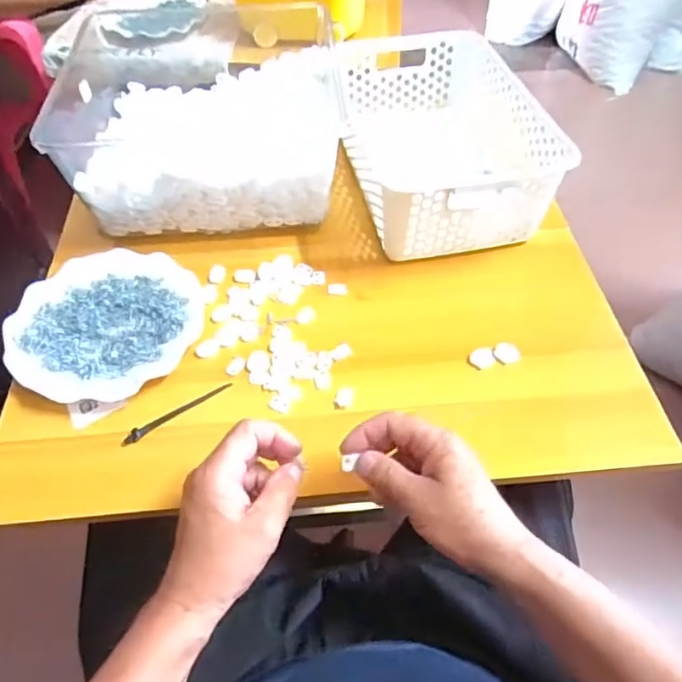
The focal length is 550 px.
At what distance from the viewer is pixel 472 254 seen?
2.024ft

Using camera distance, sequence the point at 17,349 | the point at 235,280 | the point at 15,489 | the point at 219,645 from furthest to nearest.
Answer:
the point at 235,280 → the point at 17,349 → the point at 15,489 → the point at 219,645

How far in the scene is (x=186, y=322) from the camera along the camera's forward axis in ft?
1.768

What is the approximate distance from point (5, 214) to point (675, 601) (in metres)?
1.404

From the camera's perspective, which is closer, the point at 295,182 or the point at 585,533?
the point at 295,182

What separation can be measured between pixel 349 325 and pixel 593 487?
83.5cm

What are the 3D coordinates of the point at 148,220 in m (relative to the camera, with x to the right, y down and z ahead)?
(-0.214, -0.133, 0.608)

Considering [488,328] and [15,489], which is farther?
[488,328]

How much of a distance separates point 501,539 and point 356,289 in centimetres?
31.3

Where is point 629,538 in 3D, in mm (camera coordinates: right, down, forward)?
(568, 388, 1078)

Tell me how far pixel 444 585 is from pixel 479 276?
1.037ft

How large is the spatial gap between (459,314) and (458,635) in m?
0.297

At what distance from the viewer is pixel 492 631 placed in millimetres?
429

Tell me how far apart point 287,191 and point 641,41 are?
1689mm

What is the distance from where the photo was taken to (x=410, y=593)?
0.455m

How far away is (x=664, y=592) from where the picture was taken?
1027 millimetres

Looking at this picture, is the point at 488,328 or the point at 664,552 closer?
the point at 488,328

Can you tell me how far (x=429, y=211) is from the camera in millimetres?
551

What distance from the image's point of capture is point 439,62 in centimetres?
73.2

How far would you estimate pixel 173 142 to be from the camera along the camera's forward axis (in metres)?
0.673

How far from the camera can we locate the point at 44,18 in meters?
1.017

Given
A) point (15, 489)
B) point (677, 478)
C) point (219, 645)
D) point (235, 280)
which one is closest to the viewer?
point (219, 645)

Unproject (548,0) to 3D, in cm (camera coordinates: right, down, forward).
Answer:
(70.2, -115.2, 185.6)
